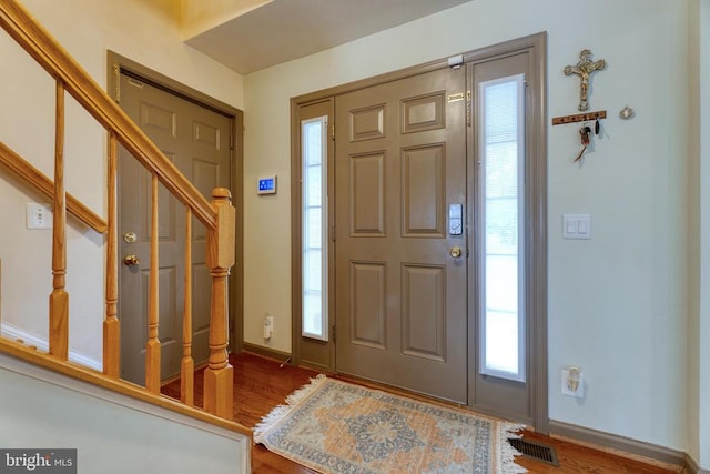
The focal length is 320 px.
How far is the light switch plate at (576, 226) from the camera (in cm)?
158.1
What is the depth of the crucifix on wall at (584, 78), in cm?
154.9
